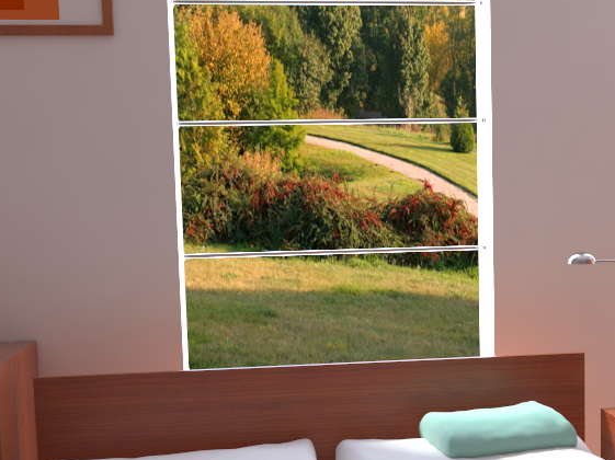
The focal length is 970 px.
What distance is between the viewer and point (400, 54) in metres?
4.84

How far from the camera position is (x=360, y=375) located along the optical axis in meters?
2.52

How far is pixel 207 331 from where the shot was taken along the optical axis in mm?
4790

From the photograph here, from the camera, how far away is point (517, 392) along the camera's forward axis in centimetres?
254

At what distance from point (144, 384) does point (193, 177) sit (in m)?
2.36

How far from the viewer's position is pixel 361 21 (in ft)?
15.8

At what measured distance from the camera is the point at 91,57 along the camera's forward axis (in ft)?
8.88

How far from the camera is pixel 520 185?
9.11 feet

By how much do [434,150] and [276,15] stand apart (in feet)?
3.30

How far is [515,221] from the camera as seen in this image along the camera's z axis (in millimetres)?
2779

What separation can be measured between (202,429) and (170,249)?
1.73 feet

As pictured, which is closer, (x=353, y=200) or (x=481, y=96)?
(x=481, y=96)

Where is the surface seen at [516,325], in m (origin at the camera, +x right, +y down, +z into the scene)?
(0.61, 0.28, 2.79)

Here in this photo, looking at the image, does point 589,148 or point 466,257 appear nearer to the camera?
point 589,148

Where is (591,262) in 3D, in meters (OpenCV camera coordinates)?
(0.68, 0.08, 2.29)

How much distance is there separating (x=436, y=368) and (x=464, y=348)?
2406 mm

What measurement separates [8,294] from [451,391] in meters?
1.23

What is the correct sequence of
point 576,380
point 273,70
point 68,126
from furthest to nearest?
point 273,70 > point 68,126 > point 576,380

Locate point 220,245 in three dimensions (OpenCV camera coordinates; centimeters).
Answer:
(-42, 8, 479)

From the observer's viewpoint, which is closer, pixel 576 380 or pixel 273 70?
pixel 576 380

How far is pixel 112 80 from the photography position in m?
2.71

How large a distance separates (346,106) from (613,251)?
226 centimetres

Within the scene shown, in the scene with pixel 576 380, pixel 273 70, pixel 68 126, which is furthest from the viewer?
pixel 273 70
